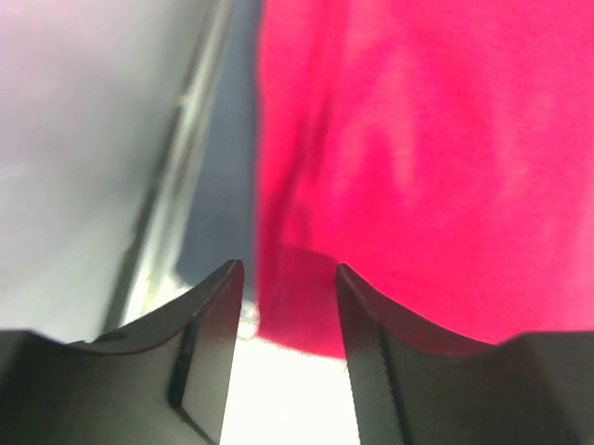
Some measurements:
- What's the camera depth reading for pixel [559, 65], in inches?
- Seen from the camera, pixel [559, 65] lies at a depth of 6.2 inches.
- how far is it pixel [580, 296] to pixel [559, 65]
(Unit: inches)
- The estimated distance from pixel [559, 65] to pixel [580, 296] is 4.1 inches.
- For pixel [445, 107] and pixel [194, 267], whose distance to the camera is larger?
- Between pixel [445, 107] and pixel [194, 267], the one lying at greater depth is pixel [194, 267].
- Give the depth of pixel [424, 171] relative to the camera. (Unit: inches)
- The estimated depth of pixel [424, 171] from the camera is 6.4 inches.
